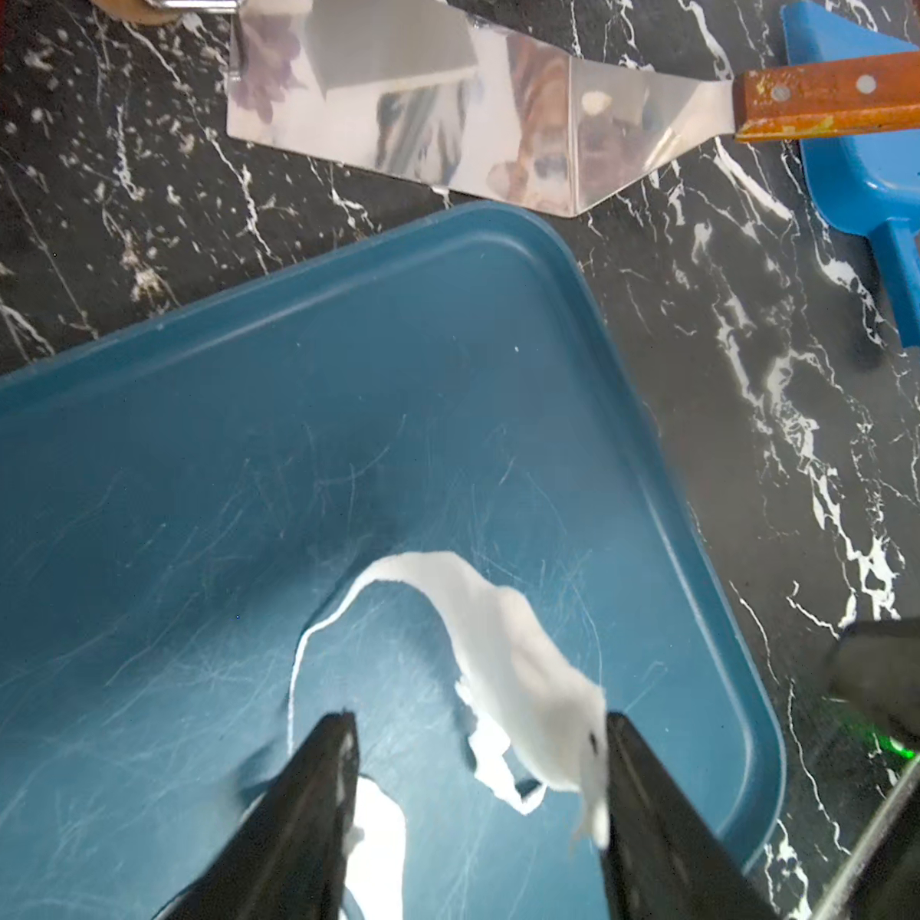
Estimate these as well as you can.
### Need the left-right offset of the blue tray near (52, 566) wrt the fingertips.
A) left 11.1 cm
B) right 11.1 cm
A) left 11.1 cm

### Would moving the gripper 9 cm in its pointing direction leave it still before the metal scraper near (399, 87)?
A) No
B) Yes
B) Yes

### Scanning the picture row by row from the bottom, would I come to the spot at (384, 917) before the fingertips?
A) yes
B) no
A) yes

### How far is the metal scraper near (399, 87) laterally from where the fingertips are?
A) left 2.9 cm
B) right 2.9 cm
A) left 2.9 cm

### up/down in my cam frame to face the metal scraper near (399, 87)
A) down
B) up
B) up

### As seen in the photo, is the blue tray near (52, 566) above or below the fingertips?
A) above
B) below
A) above

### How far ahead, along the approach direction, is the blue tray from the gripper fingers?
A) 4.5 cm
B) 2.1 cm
A) 4.5 cm

